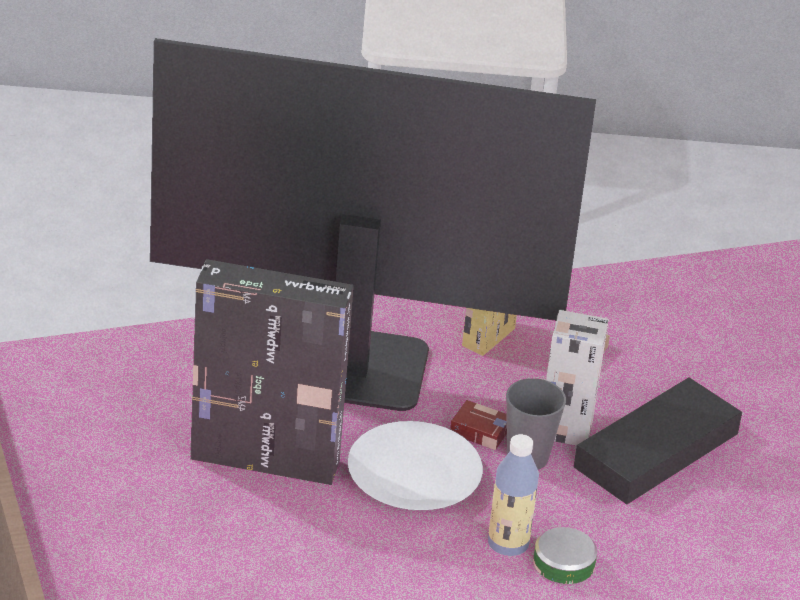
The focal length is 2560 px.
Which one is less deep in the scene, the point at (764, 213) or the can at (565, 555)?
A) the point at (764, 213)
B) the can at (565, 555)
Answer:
B
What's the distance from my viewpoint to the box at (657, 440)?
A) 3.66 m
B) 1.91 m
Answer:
A
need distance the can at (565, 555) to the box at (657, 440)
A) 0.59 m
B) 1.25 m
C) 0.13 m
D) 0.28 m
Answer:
D
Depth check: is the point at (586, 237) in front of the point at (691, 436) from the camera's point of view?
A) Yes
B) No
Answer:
B
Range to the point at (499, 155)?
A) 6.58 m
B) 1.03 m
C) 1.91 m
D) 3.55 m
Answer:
D
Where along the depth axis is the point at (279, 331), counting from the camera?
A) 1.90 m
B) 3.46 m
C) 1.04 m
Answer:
B
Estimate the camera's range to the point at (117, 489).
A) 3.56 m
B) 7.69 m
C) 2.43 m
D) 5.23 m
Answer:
A
